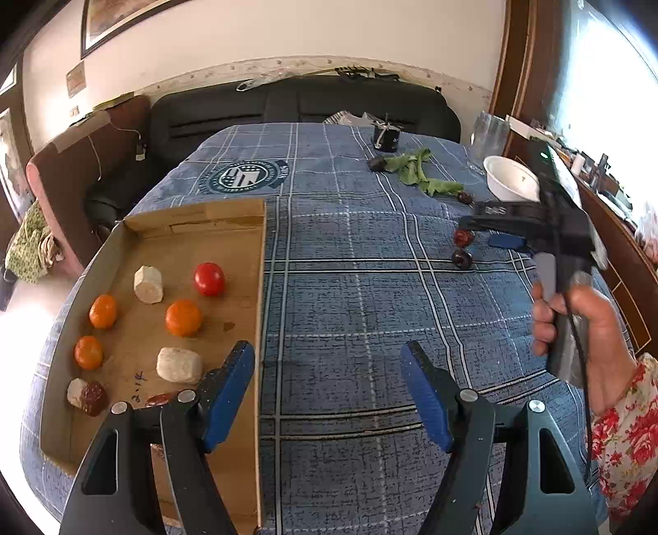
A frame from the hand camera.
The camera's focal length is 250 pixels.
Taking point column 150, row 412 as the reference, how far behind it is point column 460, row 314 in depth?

Approximately 0.160 m.

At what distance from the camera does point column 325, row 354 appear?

About 0.194 m.

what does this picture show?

A view past gripper jaws of small tomatoes and other food pieces in a cardboard tray, with a person holding a second gripper device nearby.

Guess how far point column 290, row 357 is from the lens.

Somewhere near 0.190 m.

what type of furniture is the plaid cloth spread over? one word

table

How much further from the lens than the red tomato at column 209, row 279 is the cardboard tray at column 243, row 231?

Roughly 0.078 m.

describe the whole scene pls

A table with a blue plaid cloth holds a shallow cardboard tray with small tomatoes, pale chunks and brown date-like pieces in it. A hand in a red floral sleeve holds a gripper device on the right, and another gripper's jaws reach in from the bottom. Behind the table there's a black sofa against a light wall, with a bright window to the right.

